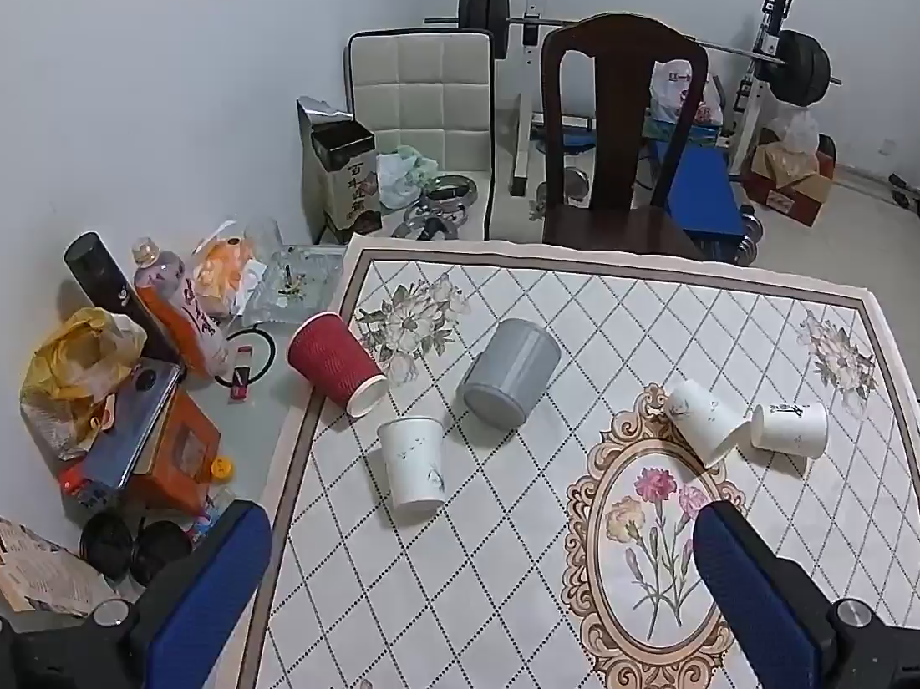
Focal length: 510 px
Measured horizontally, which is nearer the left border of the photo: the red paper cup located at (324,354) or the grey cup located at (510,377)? the red paper cup
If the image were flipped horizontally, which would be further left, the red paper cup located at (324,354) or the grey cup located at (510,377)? the grey cup
